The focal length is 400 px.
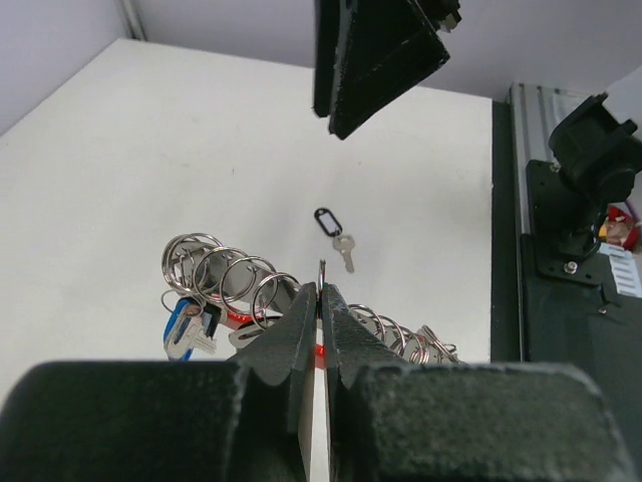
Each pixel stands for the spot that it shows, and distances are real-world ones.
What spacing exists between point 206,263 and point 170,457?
128 millimetres

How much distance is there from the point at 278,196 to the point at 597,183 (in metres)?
0.351

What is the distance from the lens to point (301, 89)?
0.653 metres

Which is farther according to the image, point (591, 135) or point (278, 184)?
point (278, 184)

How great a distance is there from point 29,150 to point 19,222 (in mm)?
140

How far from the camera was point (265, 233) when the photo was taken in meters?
0.470

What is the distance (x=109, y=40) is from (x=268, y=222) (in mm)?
546

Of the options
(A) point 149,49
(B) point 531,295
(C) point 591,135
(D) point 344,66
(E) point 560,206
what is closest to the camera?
(D) point 344,66

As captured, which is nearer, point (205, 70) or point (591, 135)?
point (591, 135)

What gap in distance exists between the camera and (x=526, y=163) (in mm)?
555

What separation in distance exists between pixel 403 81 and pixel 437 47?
2.6 centimetres

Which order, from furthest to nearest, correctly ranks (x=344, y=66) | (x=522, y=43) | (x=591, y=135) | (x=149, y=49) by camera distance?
(x=149, y=49)
(x=522, y=43)
(x=591, y=135)
(x=344, y=66)

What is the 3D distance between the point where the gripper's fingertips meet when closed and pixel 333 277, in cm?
28.7

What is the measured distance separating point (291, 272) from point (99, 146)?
354 mm

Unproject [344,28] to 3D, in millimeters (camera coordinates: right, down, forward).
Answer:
(11, -118, 211)

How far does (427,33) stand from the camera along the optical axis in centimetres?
21.5

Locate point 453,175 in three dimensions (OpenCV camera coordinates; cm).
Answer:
(17.8, -9.8, 53.7)

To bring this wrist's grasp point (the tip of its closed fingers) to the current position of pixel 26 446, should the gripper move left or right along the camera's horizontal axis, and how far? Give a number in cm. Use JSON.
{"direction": "left", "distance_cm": 2.1}

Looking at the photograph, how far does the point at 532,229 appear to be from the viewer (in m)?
0.479

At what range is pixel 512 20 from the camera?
1.980ft

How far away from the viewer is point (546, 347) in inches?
15.34

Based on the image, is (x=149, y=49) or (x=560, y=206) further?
(x=149, y=49)

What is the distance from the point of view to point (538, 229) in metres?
0.473

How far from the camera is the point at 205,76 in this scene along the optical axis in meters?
0.666

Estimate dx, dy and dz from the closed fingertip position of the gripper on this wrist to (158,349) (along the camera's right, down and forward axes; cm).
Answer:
(-15.9, 8.3, 23.3)

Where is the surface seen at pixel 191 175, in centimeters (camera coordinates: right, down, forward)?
(-17.7, -9.6, 52.6)

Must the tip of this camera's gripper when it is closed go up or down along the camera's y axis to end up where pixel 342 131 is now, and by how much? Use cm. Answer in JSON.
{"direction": "up", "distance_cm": 9.1}
